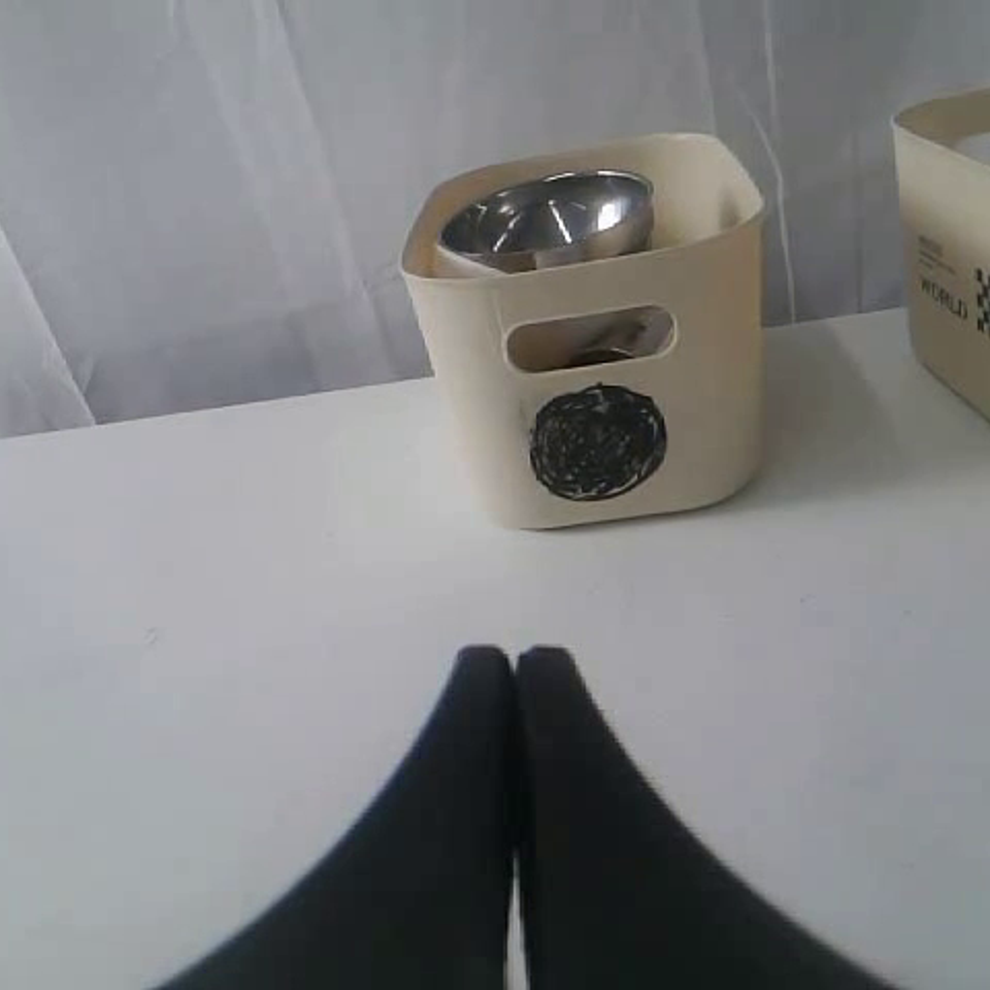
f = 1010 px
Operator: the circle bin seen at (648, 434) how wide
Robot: Looks like 6.1 in.
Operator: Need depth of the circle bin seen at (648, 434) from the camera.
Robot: Roughly 19.0 in.
